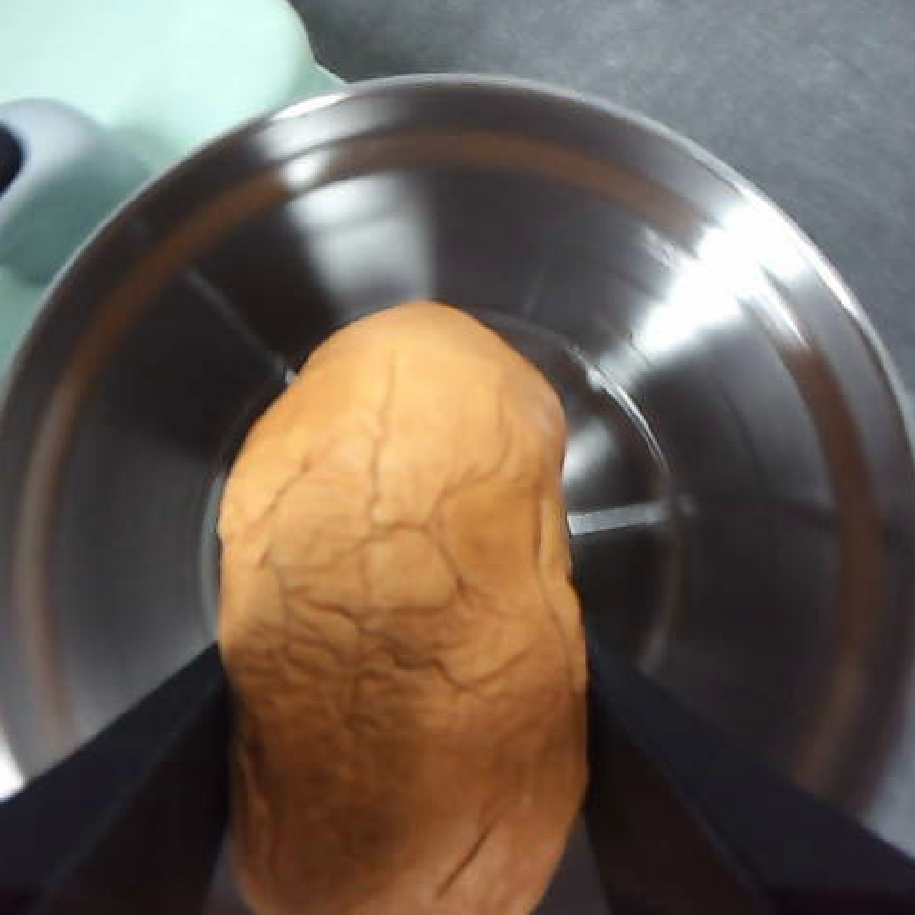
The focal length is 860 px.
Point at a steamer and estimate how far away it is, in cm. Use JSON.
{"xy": [730, 306], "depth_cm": 15.1}
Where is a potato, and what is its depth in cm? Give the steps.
Location: (405, 631)
Endpoints: (218, 608), (579, 608)
Apparent span = 579 − 218 = 361 px
Real span ≈ 4.7 cm
Distance = focal length × real span ÷ apparent span = 860 × 4.7 ÷ 361 = 11.2 cm
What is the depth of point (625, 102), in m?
0.302
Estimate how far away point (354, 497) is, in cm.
10.8
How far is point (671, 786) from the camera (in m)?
0.080
